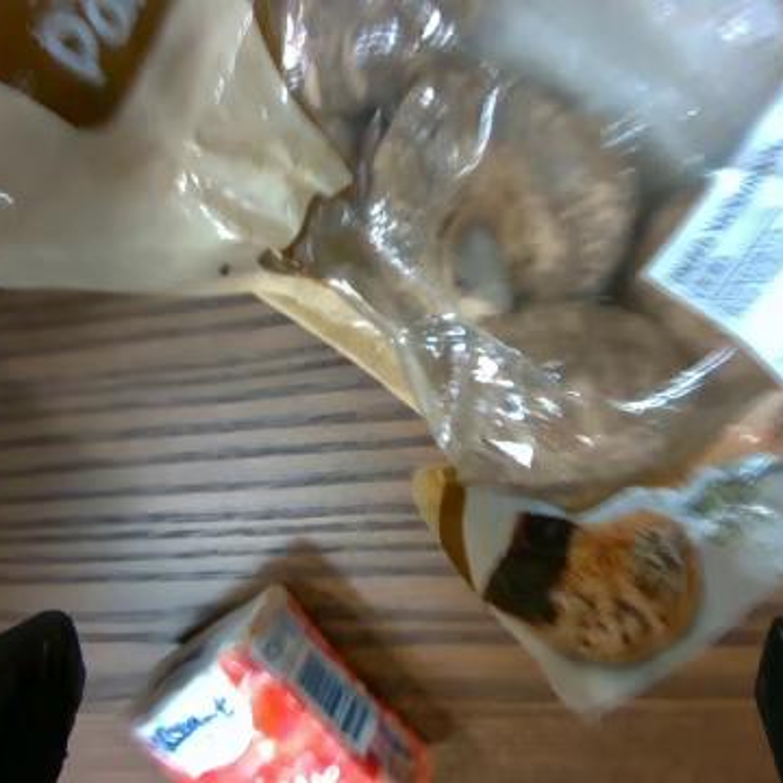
Seen from the wrist camera, if a straight sideways move brings the gripper against the small red packet near (259,714), which side of the small red packet near (259,714), right or left, gets touched?
=> Right.
If the camera had to face the small red packet near (259,714) squarely, which way would it rotate, right or left?
=> Left.
